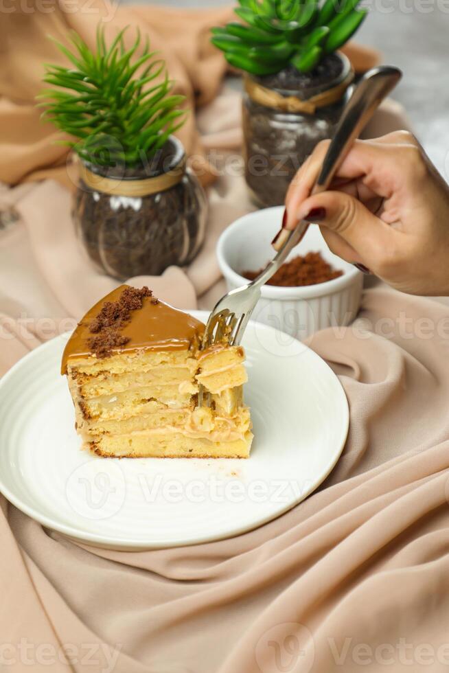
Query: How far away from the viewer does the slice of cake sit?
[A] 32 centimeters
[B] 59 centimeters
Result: B
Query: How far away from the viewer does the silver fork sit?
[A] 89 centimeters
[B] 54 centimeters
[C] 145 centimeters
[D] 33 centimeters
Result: B
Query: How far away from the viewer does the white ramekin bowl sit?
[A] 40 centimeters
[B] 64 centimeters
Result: B
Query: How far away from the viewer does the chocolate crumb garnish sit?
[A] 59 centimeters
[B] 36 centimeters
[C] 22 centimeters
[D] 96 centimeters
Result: A
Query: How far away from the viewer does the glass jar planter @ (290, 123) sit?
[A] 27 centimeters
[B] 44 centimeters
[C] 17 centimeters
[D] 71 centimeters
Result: D
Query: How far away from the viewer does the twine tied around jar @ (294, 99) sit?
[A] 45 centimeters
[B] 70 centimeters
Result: B
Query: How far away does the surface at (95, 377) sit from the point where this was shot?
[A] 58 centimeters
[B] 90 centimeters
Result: A
